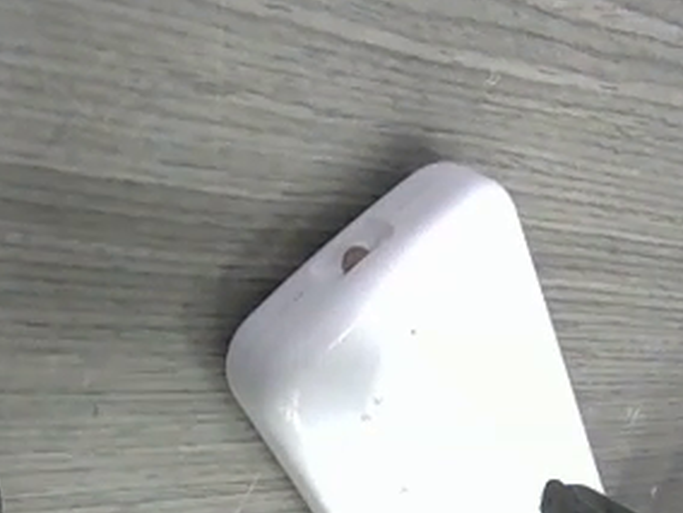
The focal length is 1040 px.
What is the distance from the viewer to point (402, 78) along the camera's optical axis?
17.0 centimetres

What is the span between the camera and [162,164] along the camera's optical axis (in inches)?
5.80

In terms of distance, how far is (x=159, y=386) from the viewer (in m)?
0.160

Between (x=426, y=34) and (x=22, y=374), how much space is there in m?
0.082

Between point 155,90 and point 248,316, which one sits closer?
point 155,90

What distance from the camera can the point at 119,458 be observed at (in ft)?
0.525

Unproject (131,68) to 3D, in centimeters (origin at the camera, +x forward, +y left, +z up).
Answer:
(14.0, 2.8, 2.5)

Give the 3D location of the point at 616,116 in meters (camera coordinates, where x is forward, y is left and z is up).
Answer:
(0.206, -0.052, 0.026)

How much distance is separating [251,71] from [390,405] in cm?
5.7

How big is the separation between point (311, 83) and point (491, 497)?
0.285ft

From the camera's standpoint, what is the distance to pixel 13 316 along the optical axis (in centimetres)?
14.0

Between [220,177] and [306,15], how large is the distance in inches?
1.03

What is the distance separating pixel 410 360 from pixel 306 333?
0.067 ft

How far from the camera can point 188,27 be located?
5.63 inches

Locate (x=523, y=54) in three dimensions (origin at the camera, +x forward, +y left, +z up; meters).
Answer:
(0.185, -0.031, 0.034)

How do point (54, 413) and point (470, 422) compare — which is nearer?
point (54, 413)

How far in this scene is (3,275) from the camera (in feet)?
0.451

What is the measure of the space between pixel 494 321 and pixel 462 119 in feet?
0.114

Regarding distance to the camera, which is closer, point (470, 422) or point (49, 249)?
point (49, 249)

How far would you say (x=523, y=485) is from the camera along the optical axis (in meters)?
0.202

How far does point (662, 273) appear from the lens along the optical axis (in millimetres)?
237
